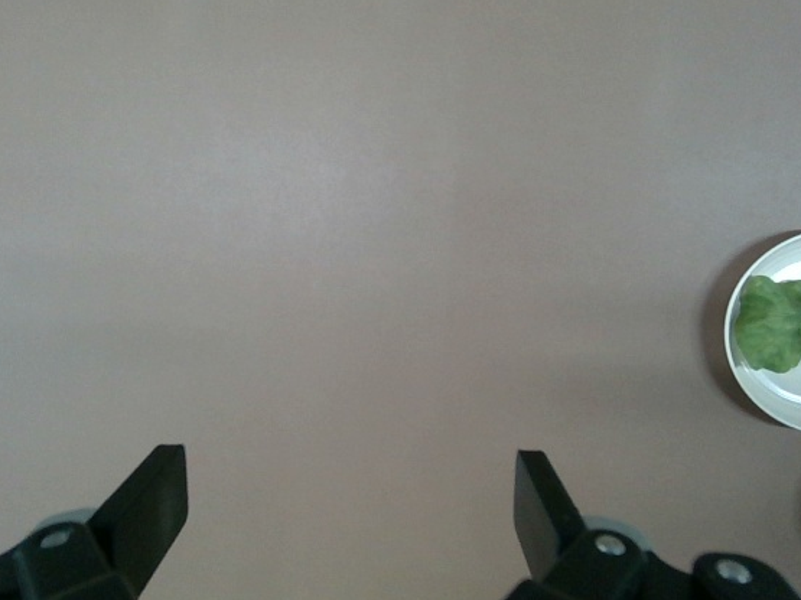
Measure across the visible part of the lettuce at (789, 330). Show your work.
True size: about 8.3 cm
Endpoints: (789, 281), (789, 368)
Size in the image = 368 - 281 = 87 px
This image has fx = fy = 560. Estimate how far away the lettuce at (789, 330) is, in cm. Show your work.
Depth = focal length * true size / size in the image = 560 * 8.3 / 87 = 53.4 cm
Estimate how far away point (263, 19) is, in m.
0.611
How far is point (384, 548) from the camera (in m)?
0.620
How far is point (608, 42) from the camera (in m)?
0.560
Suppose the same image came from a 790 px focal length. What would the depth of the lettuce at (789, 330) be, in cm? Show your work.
Depth = focal length * true size / size in the image = 790 * 8.3 / 87 = 75.4 cm
